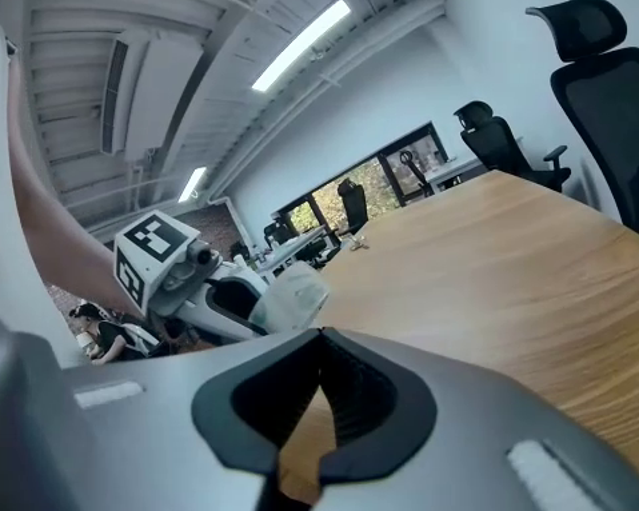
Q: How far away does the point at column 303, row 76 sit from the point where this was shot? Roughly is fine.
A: 229 cm
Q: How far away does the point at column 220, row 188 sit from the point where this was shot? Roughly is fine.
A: 384 cm
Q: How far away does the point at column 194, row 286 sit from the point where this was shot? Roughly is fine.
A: 19 cm
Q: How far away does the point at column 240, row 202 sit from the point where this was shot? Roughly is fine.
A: 450 cm
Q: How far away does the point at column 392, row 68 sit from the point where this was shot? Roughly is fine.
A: 195 cm
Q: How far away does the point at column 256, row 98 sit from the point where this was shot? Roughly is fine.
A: 242 cm
